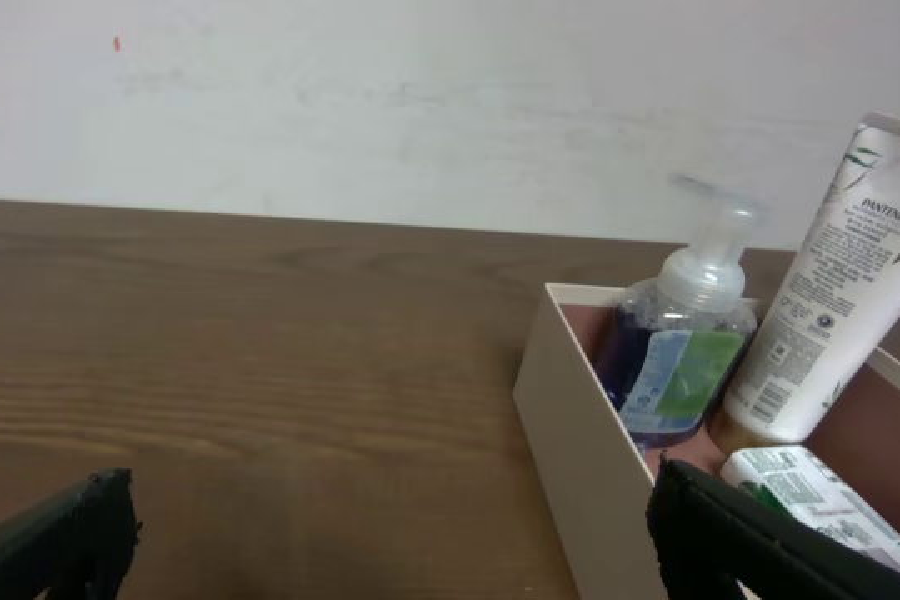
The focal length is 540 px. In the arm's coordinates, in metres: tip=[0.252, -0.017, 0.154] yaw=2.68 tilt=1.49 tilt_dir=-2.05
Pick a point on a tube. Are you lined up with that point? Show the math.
Tube: pixel (842, 299)
Where the gripper would land if lowered straight down: below the image
Error right in the image ≈ 0.249 m
Error up in the image ≈ 0.179 m
Image right, in the arm's axes = (cos(yaw), sin(yaw)) = (cos(2.68), sin(2.68)) = (-0.895, 0.445)
Image up, in the arm's axes = (-sin(yaw), cos(yaw)) = (-0.445, -0.895)
Move = error right * image right + error up * image up = 0.249 * (-0.895, 0.445) + 0.179 * (-0.445, -0.895) = (-0.303, -0.049) m
Target = tip + move = (0.252, -0.017) + (-0.303, -0.049) = (-0.051, -0.066) m
Length of the move = sqrt((-0.303)^2 + (-0.049)^2) = 0.307 m
Lined up (within 0.02 m)? 0.307 >= 0.02, so no
